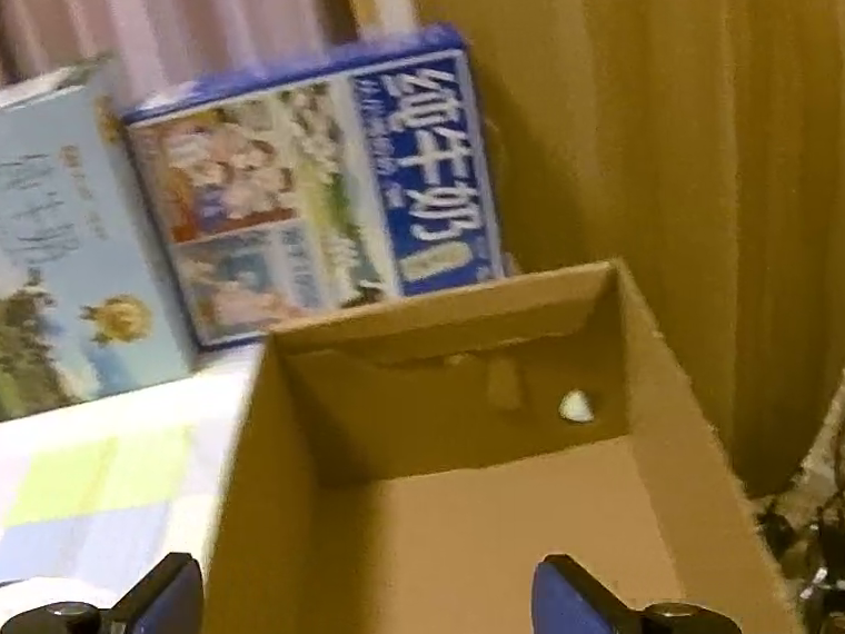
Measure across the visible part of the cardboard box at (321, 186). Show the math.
Real span ~ 27.7 cm
Opposite edges: (159, 222), (485, 150)
Apparent span = sqrt((485 - 159)**2 + (222 - 150)**2) = 334 px
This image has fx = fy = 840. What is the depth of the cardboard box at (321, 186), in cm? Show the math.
Distance from the camera = focal length * real span / apparent span = 840 * 27.7 / 334 = 69.7 cm
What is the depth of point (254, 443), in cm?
42.8
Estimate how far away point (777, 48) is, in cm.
72.1
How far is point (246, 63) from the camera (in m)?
1.50
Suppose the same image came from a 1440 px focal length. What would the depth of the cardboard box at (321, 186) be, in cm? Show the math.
Distance from the camera = focal length * real span / apparent span = 1440 * 27.7 / 334 = 119.4 cm
